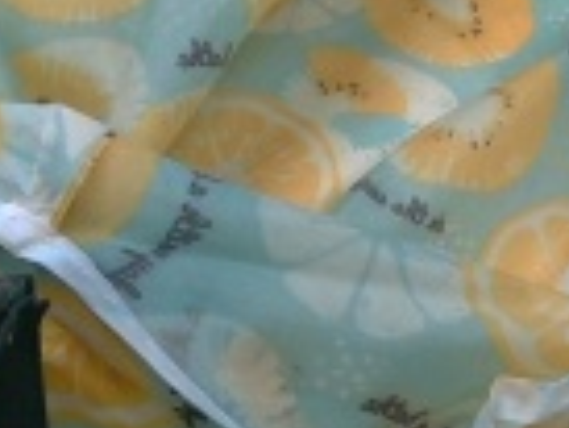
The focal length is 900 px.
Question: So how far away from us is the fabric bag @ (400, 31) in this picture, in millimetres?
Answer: 245 mm

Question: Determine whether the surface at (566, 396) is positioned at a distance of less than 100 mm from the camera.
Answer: no

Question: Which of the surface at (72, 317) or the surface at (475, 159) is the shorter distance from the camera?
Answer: the surface at (72, 317)

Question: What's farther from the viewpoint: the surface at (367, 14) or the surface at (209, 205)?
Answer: the surface at (367, 14)

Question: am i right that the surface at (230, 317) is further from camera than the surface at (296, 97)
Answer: no

